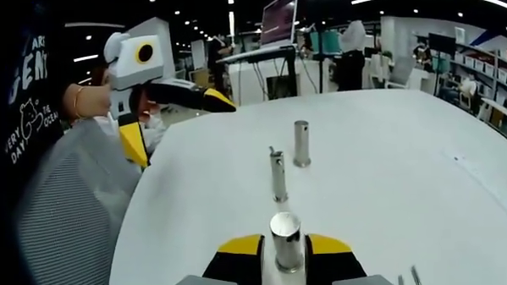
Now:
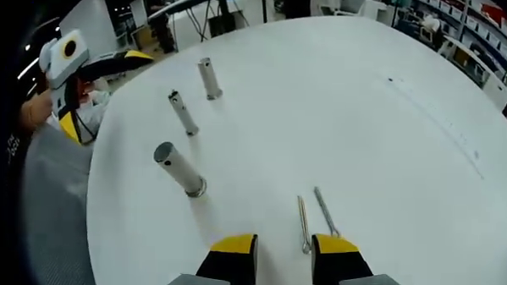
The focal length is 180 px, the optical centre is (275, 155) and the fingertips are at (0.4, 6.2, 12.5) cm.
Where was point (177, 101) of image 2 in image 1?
[281, 162]
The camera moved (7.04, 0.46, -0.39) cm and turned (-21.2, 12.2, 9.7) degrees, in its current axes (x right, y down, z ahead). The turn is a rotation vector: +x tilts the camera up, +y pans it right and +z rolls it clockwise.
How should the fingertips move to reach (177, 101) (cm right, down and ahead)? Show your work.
Match in image 1: (281, 162)
Lens distortion: too large to triangulate
Depth by eye ≈ 16.8 cm
Right of the camera ≈ -10.7 cm
Down from the camera ≈ -6.0 cm
From the fingertips = (right, down, depth) - fingertips = (-10.7, -6.0, 16.8) - (0.4, 6.2, 12.5) = (-11.1, -12.2, 4.3) cm
Is that point where the fingertips would close? no
